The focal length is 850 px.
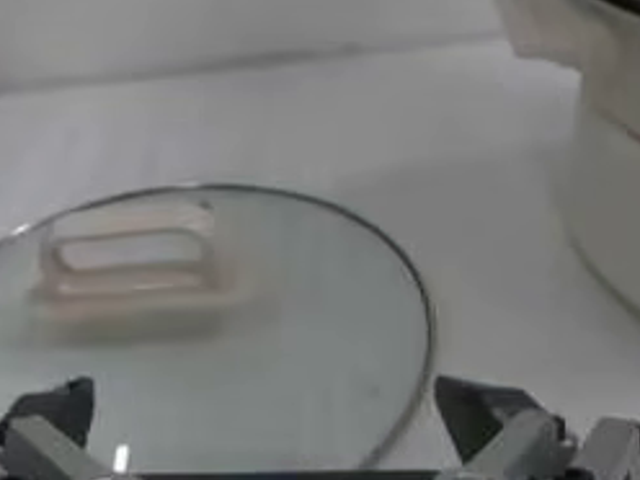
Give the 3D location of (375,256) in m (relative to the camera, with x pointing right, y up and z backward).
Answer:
(0.029, -0.009, -0.471)

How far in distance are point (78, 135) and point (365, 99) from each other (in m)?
0.223

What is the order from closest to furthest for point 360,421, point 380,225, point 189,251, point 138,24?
point 360,421 → point 189,251 → point 380,225 → point 138,24

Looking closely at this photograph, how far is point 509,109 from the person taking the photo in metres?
0.613

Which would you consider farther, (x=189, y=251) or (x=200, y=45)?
(x=200, y=45)

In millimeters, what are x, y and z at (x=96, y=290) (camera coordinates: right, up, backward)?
(-110, -25, -410)

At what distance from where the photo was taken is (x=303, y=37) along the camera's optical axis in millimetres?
723

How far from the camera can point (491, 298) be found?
43.6 centimetres

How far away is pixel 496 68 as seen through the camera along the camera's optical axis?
26.45 inches

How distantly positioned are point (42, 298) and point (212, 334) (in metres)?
0.087

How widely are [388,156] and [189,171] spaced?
13.5cm

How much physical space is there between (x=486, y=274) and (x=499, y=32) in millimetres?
341

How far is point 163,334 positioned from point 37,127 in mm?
314

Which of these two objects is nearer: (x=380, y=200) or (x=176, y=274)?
(x=176, y=274)

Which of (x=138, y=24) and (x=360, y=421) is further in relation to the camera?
(x=138, y=24)

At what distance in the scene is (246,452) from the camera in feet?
1.183

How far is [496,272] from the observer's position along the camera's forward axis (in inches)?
17.81

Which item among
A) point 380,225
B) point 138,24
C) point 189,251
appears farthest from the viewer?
point 138,24

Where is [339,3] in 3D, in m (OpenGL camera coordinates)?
(0.015, 0.198, -0.708)

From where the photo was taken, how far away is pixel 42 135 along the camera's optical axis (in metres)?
0.650

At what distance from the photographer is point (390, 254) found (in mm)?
469

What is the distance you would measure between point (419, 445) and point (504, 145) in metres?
0.267

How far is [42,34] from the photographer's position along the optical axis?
712 millimetres
